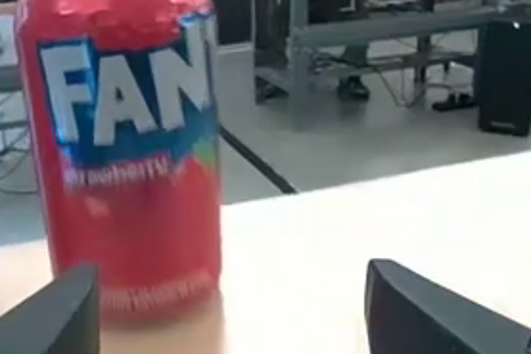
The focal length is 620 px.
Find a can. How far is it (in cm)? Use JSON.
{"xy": [117, 29], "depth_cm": 17.8}
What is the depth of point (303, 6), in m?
3.24
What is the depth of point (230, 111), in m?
3.86
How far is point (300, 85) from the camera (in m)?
3.45
